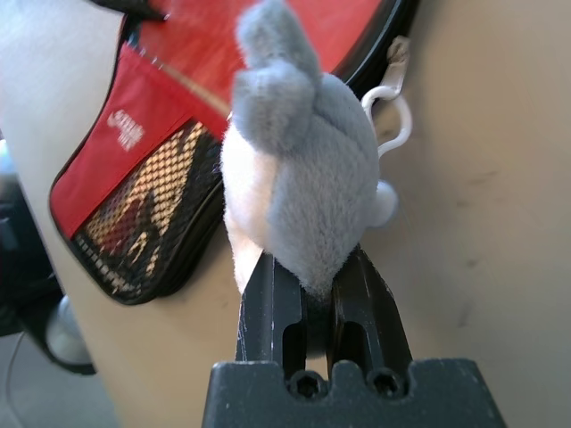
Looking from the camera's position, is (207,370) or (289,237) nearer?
(289,237)

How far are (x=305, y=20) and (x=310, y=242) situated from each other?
0.142 metres

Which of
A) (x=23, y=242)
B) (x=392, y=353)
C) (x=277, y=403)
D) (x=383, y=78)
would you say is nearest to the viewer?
(x=277, y=403)

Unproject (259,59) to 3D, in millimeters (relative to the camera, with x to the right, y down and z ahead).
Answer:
(-5, -38, 85)

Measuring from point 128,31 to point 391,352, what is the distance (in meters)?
0.253

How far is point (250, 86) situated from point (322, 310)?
6.1 centimetres

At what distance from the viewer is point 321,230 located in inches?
3.61

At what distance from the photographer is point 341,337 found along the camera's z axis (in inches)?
3.32

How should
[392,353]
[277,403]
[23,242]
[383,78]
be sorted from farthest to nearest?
1. [23,242]
2. [383,78]
3. [392,353]
4. [277,403]

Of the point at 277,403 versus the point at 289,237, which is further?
the point at 289,237

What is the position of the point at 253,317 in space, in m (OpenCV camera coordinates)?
(-0.006, 0.025, 0.082)

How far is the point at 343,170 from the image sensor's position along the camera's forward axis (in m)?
0.090

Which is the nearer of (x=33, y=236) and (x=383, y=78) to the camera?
(x=383, y=78)

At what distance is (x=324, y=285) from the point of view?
0.311 ft

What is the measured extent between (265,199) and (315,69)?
3.5cm

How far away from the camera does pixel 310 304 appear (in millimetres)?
96

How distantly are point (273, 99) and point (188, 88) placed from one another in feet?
0.456

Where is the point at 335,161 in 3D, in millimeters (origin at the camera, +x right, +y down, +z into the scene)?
(14, -13, 89)

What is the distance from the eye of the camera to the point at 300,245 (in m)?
0.092

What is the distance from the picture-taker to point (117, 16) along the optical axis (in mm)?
259

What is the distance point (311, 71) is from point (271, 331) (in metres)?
0.063

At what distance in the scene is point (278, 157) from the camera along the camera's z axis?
8.9 cm

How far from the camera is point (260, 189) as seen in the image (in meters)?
0.093
